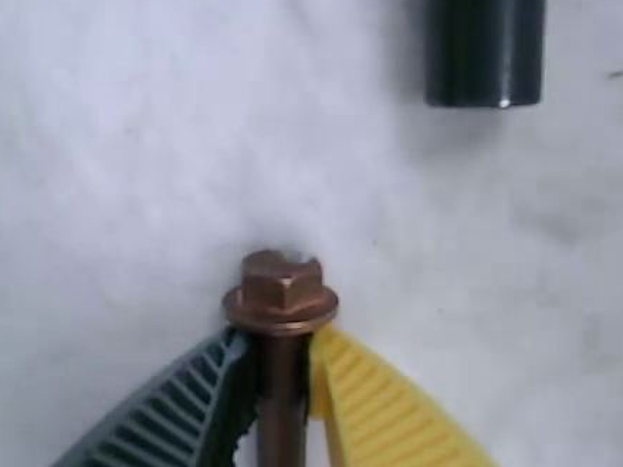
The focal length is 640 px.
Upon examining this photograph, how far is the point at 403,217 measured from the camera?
0.378 ft

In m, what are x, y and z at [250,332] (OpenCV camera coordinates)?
(-0.011, 0.018, 0.116)

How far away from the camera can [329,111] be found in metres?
0.111

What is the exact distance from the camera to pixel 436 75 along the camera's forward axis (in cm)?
10.0

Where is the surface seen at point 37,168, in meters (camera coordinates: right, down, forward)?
(-0.049, -0.012, 0.116)

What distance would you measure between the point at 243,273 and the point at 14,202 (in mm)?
44

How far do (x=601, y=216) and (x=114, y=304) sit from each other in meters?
0.091

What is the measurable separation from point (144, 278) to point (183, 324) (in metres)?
0.012

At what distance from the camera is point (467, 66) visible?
95 millimetres

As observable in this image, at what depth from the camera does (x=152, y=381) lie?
10.5 centimetres

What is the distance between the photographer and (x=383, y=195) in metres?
0.114

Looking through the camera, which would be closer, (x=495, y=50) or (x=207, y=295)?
(x=495, y=50)

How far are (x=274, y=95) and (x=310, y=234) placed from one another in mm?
25

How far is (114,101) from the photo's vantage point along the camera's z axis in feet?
0.368

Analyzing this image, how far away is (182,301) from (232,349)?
16mm

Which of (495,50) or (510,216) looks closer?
(495,50)

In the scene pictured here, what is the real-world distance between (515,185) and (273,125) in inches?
1.72

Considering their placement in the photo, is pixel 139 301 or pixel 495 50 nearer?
pixel 495 50

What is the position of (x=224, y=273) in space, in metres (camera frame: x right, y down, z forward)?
(-0.016, 0.007, 0.119)

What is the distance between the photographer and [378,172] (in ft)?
0.371

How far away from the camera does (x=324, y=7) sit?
0.107 m
